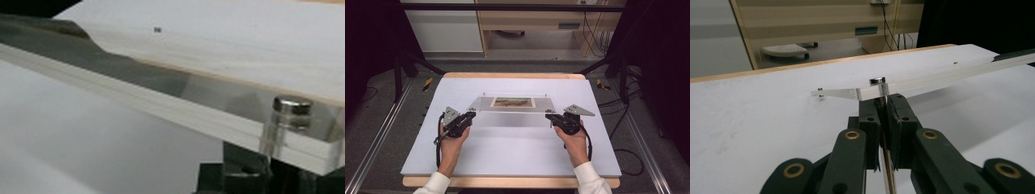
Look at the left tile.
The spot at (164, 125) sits 31.6 cm from the camera.
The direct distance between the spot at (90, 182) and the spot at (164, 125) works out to 7.0 cm.
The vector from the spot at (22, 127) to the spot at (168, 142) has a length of 15.6 cm.
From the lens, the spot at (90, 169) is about 30.3 cm away.
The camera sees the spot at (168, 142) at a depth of 29.9 cm.
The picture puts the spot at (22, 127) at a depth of 38.3 cm.
